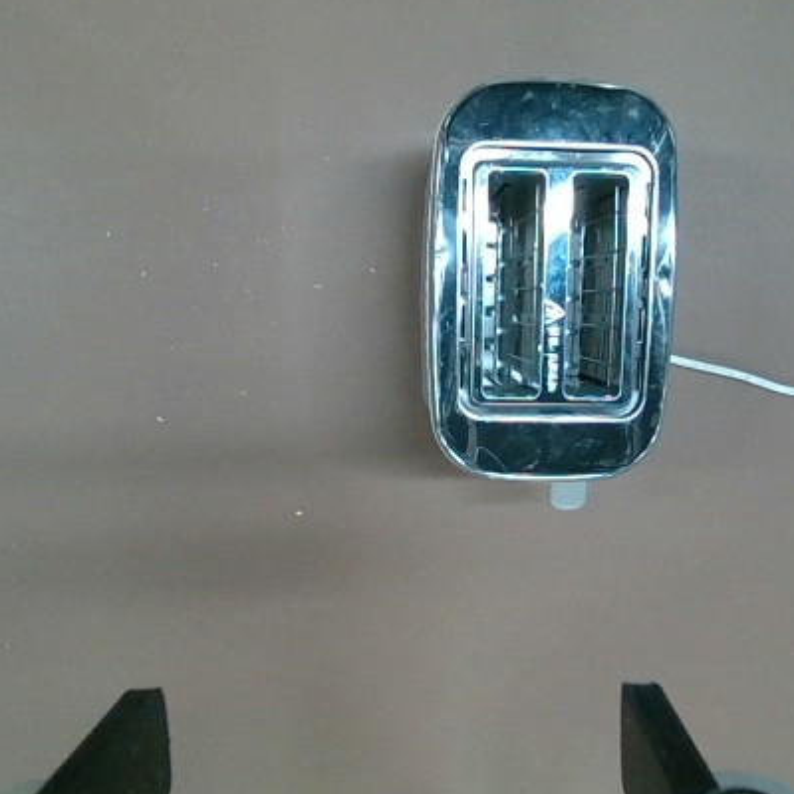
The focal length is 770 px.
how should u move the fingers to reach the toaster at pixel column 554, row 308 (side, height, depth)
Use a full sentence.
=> For the tool tip to get to the toaster at pixel column 554, row 308, move it 82 millimeters to the right, 92 millimeters up and 326 millimeters forward.
